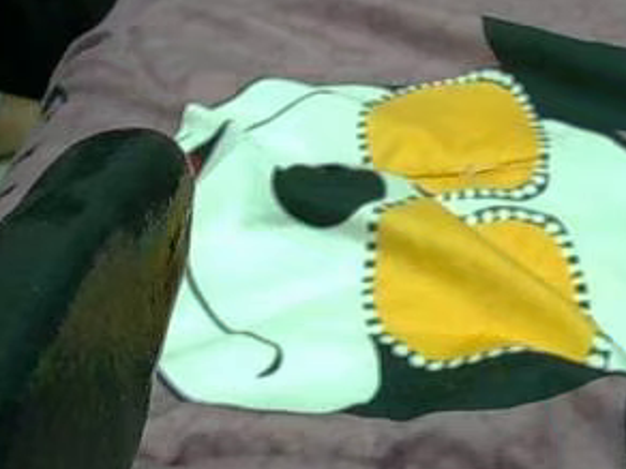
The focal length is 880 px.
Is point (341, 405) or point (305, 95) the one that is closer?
point (341, 405)

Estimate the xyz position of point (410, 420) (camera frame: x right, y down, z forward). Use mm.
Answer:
(23, 43, 208)

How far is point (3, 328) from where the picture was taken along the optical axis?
0.066 m

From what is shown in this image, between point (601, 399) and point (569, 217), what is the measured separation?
0.085m

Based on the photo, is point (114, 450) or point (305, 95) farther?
point (305, 95)

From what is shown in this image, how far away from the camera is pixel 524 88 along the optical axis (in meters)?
0.337

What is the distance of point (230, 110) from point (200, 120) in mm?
12

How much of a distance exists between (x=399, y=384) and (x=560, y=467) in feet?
0.161

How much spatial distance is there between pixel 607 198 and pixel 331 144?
0.323 feet

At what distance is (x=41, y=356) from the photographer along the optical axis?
6.5 centimetres

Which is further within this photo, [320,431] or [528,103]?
[528,103]

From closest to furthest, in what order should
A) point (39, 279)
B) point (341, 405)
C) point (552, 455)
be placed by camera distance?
1. point (39, 279)
2. point (552, 455)
3. point (341, 405)

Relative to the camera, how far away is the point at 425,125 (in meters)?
0.321

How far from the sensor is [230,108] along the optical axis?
338mm

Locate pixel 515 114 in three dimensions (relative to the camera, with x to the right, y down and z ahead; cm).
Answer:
(7.6, -4.5, 32.3)

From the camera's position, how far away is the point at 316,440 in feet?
0.686

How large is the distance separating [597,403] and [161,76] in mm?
231

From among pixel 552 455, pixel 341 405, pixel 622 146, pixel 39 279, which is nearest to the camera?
pixel 39 279

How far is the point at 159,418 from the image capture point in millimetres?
225

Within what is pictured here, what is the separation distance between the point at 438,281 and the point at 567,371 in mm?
55

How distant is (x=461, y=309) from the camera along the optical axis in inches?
9.80

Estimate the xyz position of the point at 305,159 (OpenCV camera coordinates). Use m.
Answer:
(-0.003, -0.027, 0.308)

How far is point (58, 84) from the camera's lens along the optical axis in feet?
1.300
